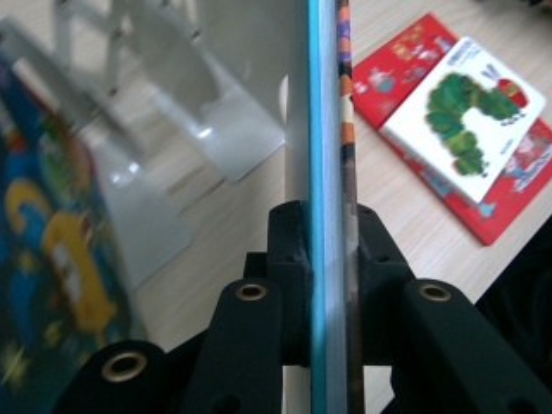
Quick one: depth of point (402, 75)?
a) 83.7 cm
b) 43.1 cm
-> b
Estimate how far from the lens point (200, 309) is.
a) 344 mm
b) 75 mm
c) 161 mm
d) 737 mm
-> a
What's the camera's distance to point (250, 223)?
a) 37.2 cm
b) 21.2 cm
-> a
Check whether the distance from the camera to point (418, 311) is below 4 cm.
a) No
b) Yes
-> a
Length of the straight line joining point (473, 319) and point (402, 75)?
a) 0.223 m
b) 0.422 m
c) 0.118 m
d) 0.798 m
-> b
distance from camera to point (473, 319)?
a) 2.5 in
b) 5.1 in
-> a
